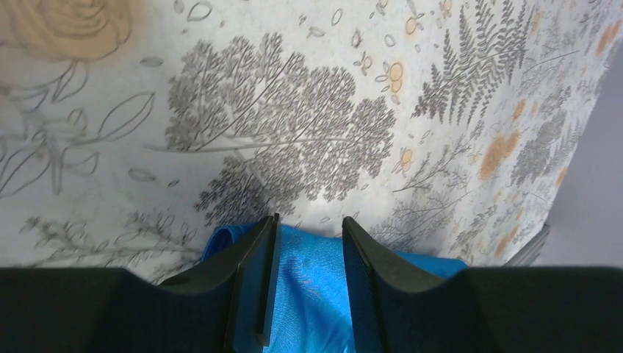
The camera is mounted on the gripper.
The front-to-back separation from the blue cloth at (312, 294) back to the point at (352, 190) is 2.6cm.
